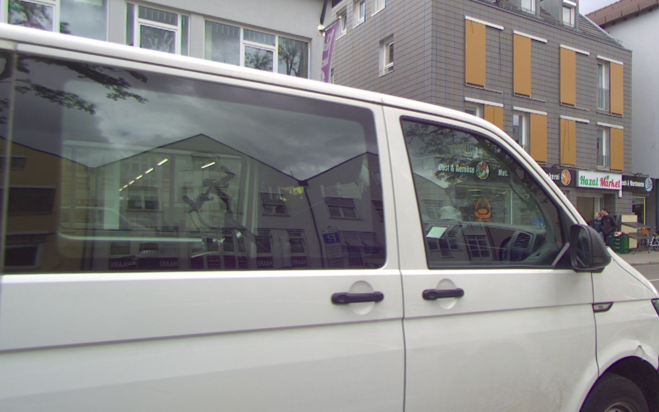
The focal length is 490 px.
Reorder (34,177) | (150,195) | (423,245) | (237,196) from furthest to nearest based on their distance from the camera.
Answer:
(423,245) > (237,196) > (150,195) > (34,177)

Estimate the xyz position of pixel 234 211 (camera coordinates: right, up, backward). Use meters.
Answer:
(-0.31, -0.02, -1.65)

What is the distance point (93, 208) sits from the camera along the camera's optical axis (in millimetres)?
1391

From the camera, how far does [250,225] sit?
156 centimetres

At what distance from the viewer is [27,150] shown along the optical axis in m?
1.32

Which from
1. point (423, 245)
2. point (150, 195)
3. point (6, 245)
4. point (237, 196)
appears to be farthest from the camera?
point (6, 245)

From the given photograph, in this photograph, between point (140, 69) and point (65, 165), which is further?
point (140, 69)

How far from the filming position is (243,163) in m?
1.64

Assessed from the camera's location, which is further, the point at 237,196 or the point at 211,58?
the point at 237,196

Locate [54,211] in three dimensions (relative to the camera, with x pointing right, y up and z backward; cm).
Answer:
(-71, -1, -133)

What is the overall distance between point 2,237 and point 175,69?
1.93 m

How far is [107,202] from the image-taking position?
140 centimetres

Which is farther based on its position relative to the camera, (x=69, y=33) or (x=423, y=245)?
(x=423, y=245)

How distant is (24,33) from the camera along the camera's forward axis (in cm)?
142

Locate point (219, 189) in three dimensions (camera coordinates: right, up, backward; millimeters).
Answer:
(-382, 56, -1761)

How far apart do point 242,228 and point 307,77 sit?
54 cm

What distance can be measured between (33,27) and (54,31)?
12cm

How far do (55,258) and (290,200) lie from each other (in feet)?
5.73

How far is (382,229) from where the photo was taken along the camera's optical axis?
189cm

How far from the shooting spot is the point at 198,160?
1522mm

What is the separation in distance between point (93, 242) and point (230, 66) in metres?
1.97

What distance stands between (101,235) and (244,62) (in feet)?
6.21

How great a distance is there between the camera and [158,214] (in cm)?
143
